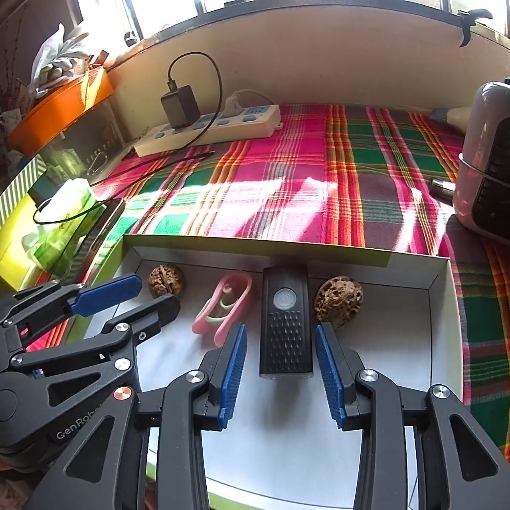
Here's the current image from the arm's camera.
- width of the black remote in scene: 2.6 cm
- distance the black remote at (285,327) to the pink clip at (226,307): 4.2 cm
- camera-nearest of the black remote and the black charger: the black remote
- the shallow white box z-depth: 12.5 cm
